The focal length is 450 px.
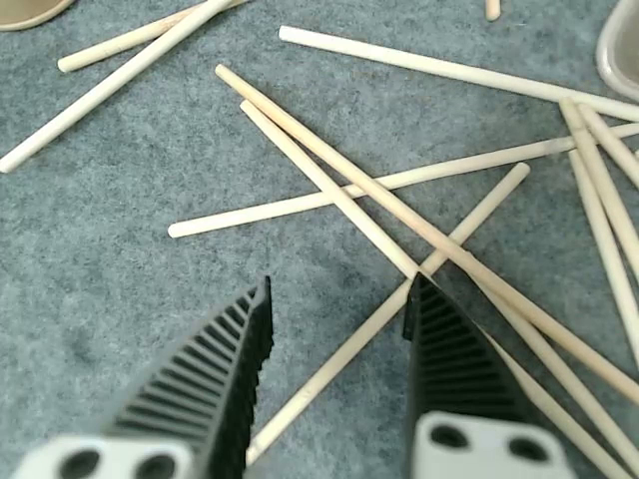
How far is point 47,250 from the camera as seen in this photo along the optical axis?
0.550ft

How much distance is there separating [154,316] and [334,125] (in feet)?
0.317

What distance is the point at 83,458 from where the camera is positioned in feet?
0.234

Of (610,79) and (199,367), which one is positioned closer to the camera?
(199,367)

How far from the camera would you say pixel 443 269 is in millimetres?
158

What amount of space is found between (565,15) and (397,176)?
94 mm

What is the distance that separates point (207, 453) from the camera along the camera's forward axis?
0.075 m

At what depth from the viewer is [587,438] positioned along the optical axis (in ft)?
0.466

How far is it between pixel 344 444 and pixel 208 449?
3.30 inches

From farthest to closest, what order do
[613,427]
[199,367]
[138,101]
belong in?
[138,101]
[613,427]
[199,367]

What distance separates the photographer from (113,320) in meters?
0.161

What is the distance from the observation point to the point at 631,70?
0.168 metres

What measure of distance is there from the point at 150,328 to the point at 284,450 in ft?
0.204

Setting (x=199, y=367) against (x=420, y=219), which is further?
(x=420, y=219)

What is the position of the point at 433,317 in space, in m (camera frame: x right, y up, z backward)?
(0.028, -0.018, -0.111)

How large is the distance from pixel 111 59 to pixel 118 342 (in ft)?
0.367

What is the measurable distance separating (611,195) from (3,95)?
0.767 feet

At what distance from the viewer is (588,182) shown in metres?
0.160

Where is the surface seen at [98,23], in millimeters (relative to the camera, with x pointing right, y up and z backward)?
(-91, 90, -186)

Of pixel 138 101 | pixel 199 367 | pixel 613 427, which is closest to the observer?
pixel 199 367

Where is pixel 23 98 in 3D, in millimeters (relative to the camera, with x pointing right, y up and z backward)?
(-118, 58, -181)

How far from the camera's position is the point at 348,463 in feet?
0.483
